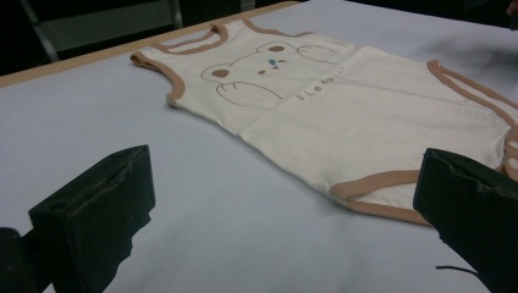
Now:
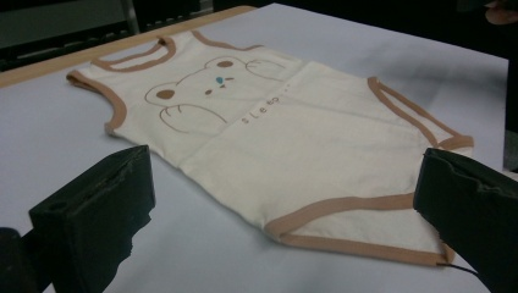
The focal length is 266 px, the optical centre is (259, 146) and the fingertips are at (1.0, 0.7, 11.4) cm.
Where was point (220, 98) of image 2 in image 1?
[274, 77]
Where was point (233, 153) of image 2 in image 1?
[291, 125]
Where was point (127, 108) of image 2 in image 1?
[185, 84]
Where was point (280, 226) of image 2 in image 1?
[345, 190]
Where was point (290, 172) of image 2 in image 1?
[350, 144]
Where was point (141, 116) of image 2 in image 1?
[198, 91]
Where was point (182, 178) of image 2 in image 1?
[241, 145]
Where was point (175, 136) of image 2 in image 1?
[233, 108]
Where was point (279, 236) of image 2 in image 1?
[345, 199]
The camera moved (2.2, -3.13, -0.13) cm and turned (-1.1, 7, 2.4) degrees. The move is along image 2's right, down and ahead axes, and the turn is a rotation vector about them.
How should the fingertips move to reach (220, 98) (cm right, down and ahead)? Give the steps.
Same point in image 1: (274, 77)
Lens distortion: small
Corrected for the turn = (274, 77) rotated by (1.1, -7, -2.4) degrees = (238, 72)
Parallax in y = 72 - 98 = -26 px
Pixels from centre = 72 - 146 = -74 px
Depth = (focal length * move down - pixels from centre * move ahead) / parallax = (266 * (-3.13) - (-74) * (-0.13)) / (-26) = (-832.58 - 9.62) / (-26) = -842.2 / (-26) = 32.4 cm
Right of the camera = (x - centre x) * depth / focal length = (220 - 259) * 32.4 / 266 = -4.8 cm
Down from the camera = (y - centre y) * depth / focal length = (98 - 146) * 32.4 / 266 = -5.8 cm
From the fingertips = (right, down, depth) - fingertips = (-4.8, -5.8, 32.4) - (1.0, 0.7, 11.4) = (-5.8, -6.5, 21.0) cm
Between the fingers? no
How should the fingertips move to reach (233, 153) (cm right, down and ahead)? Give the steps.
Same point in image 1: (291, 125)
Lens distortion: small
Corrected for the turn = (291, 125) rotated by (1.1, -7, -2.4) degrees = (257, 119)
Parallax in y = 119 - 153 = -34 px
Pixels from centre = 119 - 146 = -27 px
Depth = (focal length * move down - pixels from centre * move ahead) / parallax = (266 * (-3.13) - (-27) * (-0.13)) / (-34) = (-832.58 - 3.51) / (-34) = -836.09 / (-34) = 24.6 cm
Right of the camera = (x - centre x) * depth / focal length = (233 - 259) * 24.6 / 266 = -2.4 cm
Down from the camera = (y - centre y) * depth / focal length = (153 - 146) * 24.6 / 266 = 0.6 cm
From the fingertips = (right, down, depth) - fingertips = (-2.4, 0.6, 24.6) - (1.0, 0.7, 11.4) = (-3.4, -0.1, 13.2) cm
Between the fingers? no
